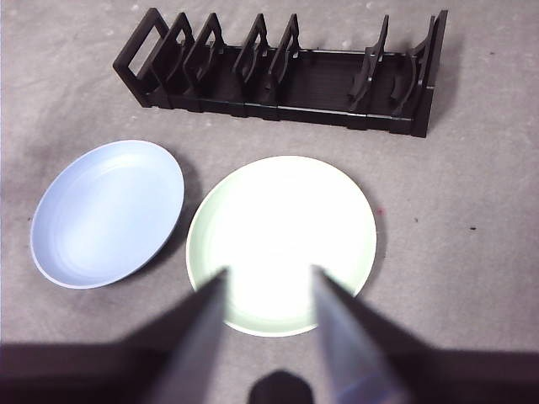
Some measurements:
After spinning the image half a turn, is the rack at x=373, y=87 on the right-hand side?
no
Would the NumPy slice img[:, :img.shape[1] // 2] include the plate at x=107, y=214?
yes
